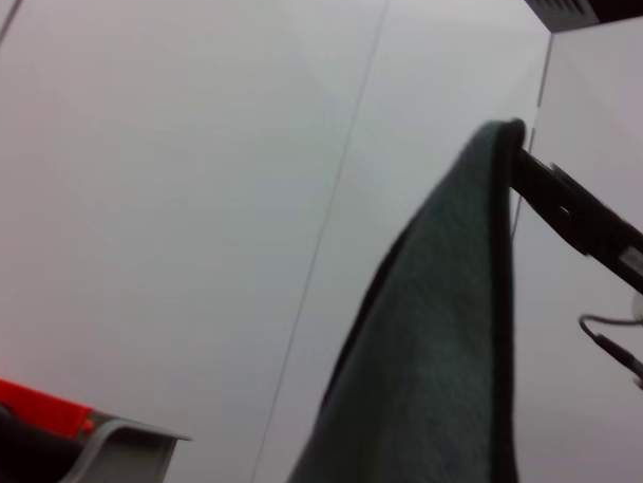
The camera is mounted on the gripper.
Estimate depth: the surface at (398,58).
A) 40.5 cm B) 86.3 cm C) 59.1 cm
B)
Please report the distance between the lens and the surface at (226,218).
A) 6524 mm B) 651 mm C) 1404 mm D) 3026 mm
B)
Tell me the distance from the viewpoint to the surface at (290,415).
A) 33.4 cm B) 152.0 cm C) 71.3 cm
C)
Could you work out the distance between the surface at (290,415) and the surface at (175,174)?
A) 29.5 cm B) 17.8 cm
A)
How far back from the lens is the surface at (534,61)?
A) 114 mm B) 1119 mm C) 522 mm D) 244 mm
B)
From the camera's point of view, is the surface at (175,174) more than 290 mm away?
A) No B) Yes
B)
